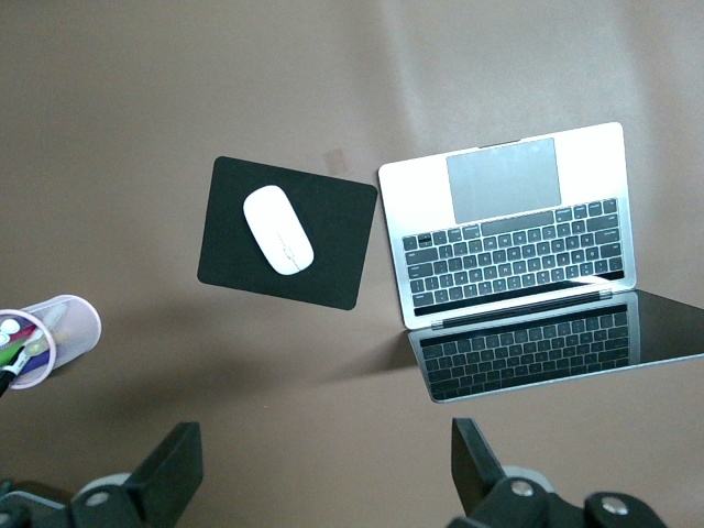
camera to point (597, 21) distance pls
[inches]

around 19.7 inches

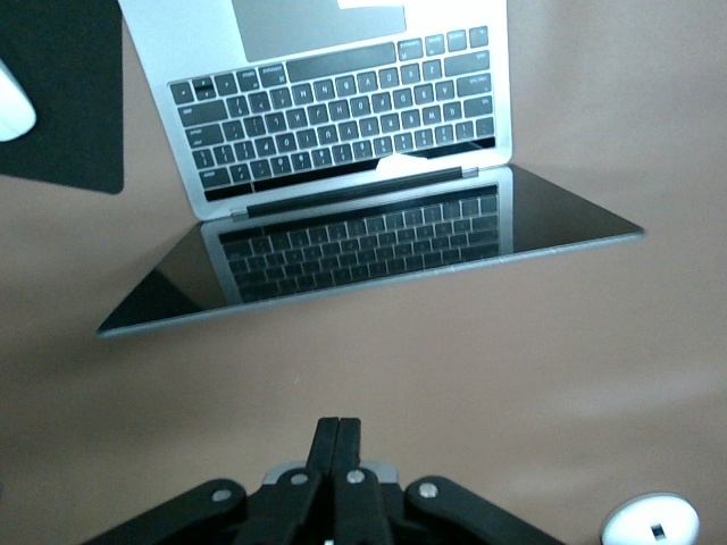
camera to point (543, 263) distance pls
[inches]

around 18.2 inches

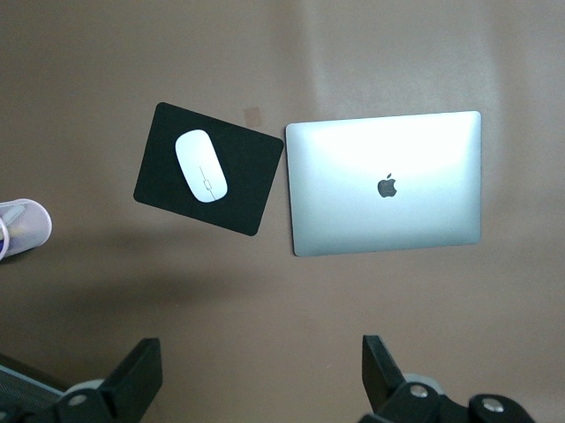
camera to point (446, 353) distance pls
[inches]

around 23.0 inches

